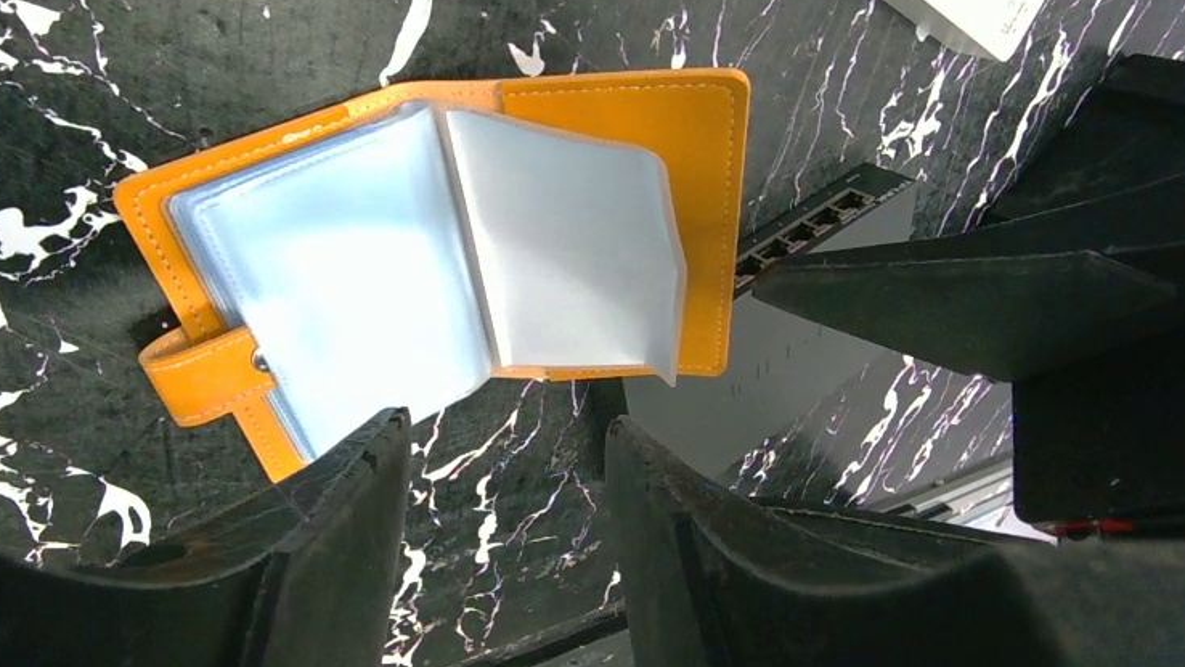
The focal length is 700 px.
End to end, the card holder at pixel (223, 249) spans about 14.3cm.
In camera coordinates, the card holder at pixel (223, 249) has a depth of 16.2cm.
